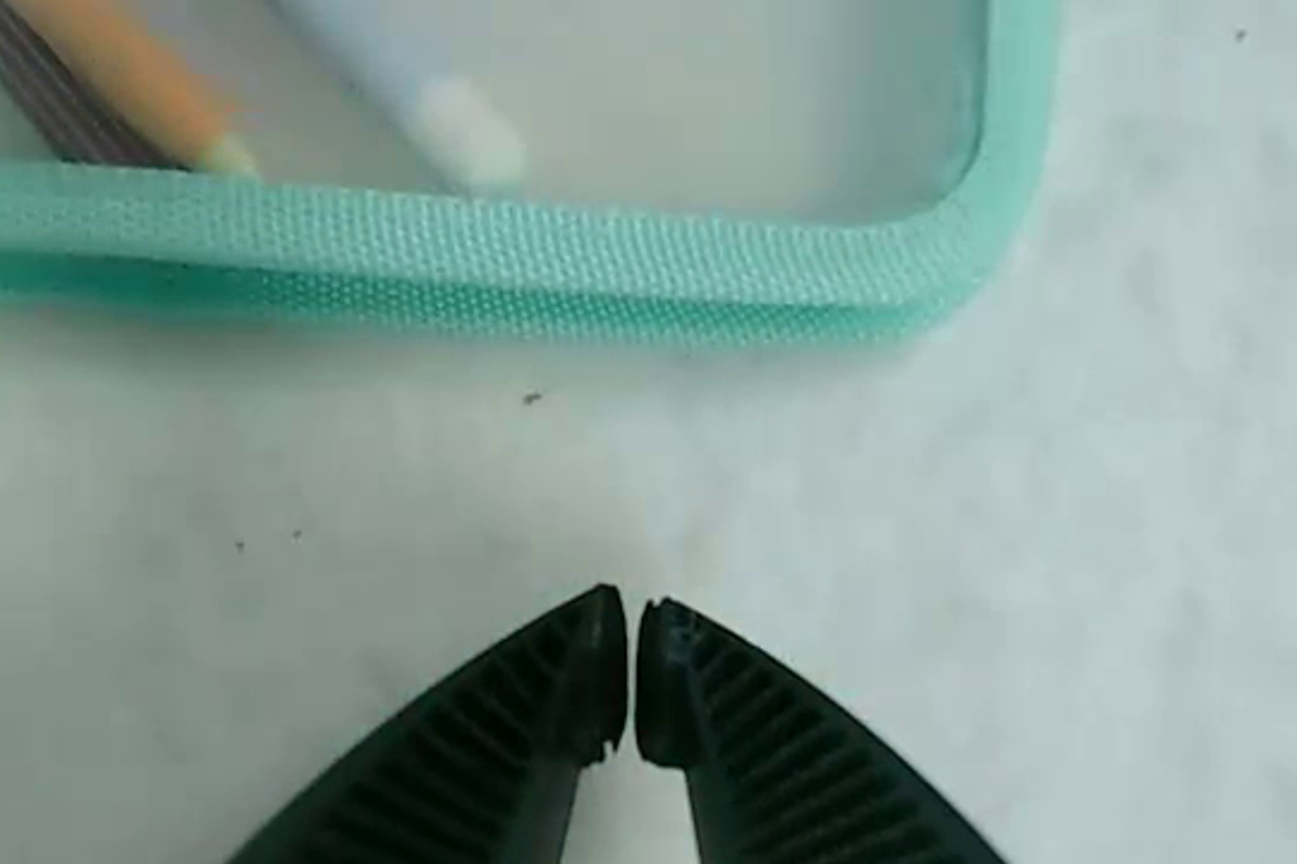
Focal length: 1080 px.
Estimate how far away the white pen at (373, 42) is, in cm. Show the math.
Real size ≈ 1.4 cm
Endpoints: (343, 70), (409, 10)
Size in pixels = √((409 - 343)² + (70 - 10)²) = 89 px
Depth = focal length × real size / size in pixels = 1080 × 1.4 / 89 = 17.0 cm
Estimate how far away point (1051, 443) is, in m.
0.171
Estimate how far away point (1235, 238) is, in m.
0.178
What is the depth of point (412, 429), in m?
0.162
